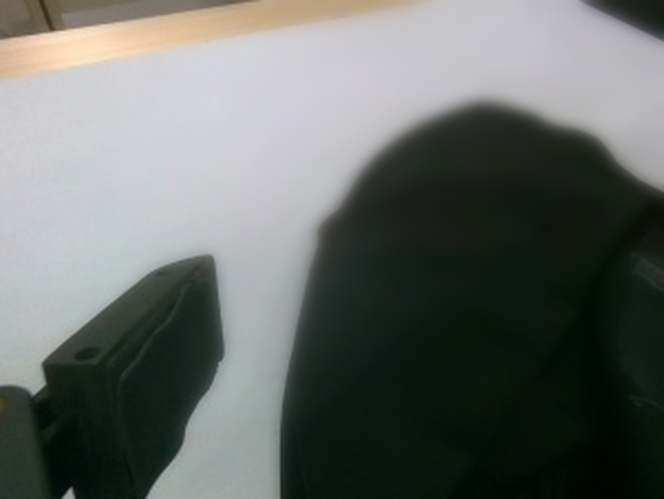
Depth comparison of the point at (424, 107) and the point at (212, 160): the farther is the point at (424, 107).
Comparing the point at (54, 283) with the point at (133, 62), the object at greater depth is the point at (133, 62).
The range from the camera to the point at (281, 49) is 364 mm.
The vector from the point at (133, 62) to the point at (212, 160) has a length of 121 mm.
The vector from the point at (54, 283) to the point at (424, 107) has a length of 243 mm.
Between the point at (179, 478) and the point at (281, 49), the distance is 304 mm.
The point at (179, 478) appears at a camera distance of 162 mm.
